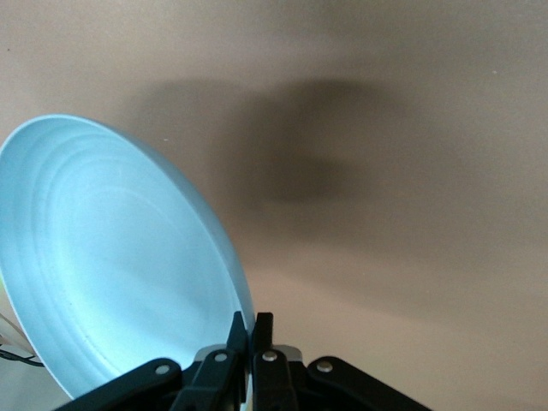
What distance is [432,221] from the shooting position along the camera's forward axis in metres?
0.236

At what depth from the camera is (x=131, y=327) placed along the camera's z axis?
0.727ft

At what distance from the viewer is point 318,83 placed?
0.215 m

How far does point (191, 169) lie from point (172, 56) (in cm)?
9.6

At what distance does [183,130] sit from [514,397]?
38.0cm

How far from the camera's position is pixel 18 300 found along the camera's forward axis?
0.212 m

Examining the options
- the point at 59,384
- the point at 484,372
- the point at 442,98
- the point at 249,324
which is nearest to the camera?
the point at 249,324

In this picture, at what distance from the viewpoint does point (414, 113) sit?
0.201 m

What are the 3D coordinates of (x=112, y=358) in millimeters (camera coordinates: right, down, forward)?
(-113, 105, 226)

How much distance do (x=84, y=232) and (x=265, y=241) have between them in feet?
0.509

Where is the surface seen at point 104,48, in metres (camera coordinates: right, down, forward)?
(-0.138, -0.128, 0.264)

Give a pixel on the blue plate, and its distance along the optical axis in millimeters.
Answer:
(112, 266), 209 millimeters

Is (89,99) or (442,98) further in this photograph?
(89,99)

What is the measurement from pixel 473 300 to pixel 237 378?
0.220 meters

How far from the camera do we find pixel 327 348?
37.1 centimetres

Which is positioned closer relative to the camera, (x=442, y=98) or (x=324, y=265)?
(x=442, y=98)

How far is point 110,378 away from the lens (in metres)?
0.224

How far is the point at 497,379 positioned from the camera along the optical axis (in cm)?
29.5
